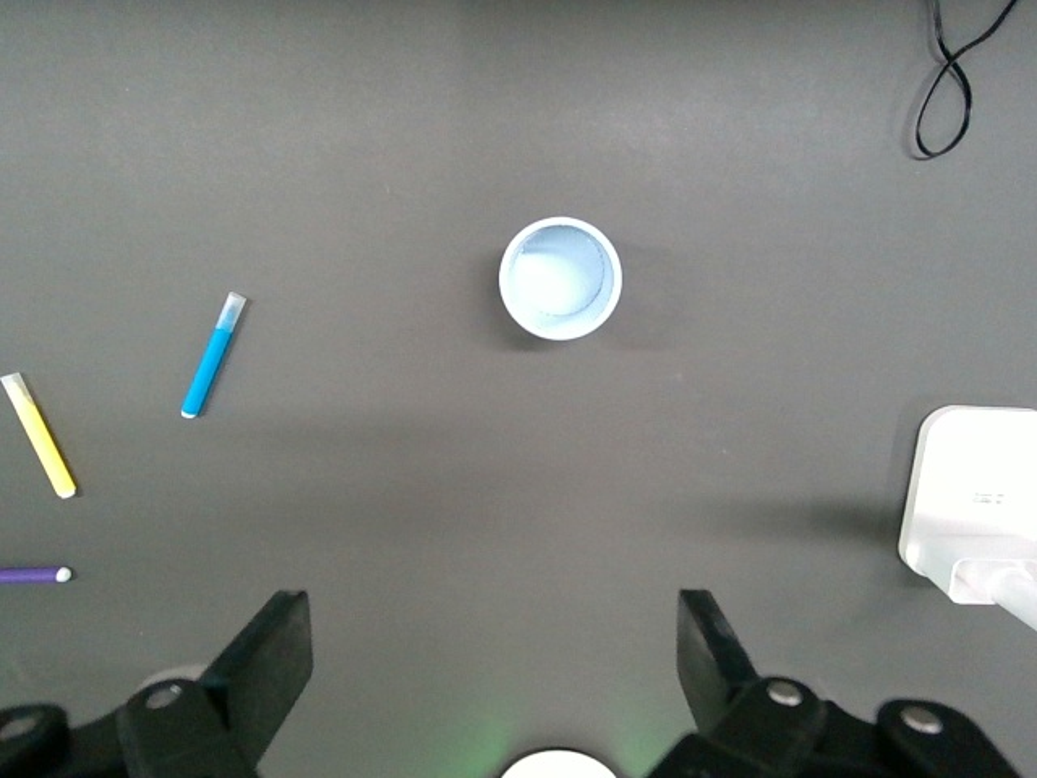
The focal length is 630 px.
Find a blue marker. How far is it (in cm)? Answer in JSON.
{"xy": [232, 308], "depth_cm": 58.0}
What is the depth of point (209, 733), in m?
0.091
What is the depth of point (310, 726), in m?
0.695
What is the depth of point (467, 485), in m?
0.614
